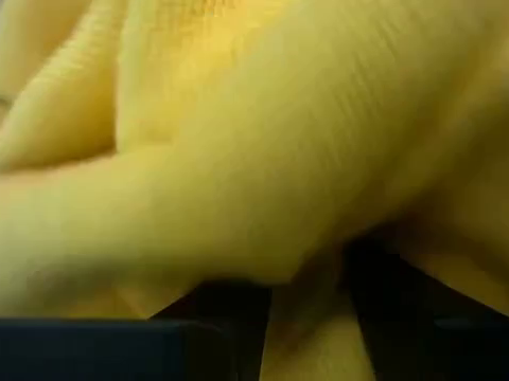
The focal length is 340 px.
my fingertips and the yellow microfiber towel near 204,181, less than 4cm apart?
no
